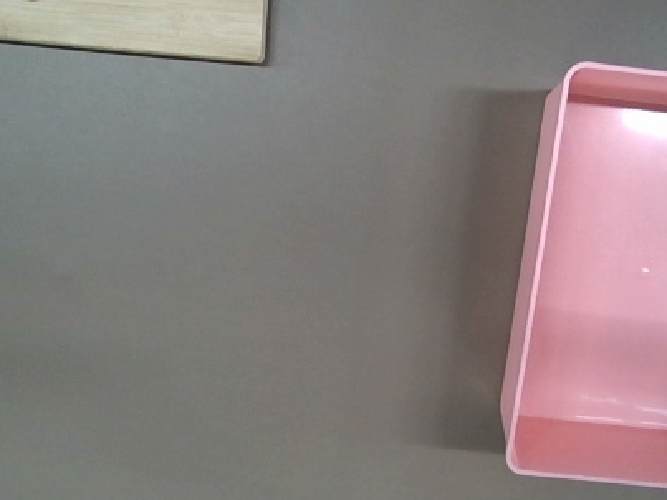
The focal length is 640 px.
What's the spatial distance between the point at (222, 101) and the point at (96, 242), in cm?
17cm
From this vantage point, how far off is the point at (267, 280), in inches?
23in
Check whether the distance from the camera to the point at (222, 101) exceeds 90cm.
nope
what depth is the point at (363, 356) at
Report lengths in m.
0.60m
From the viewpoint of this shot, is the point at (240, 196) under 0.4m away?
nope
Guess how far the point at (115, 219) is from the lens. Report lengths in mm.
601mm
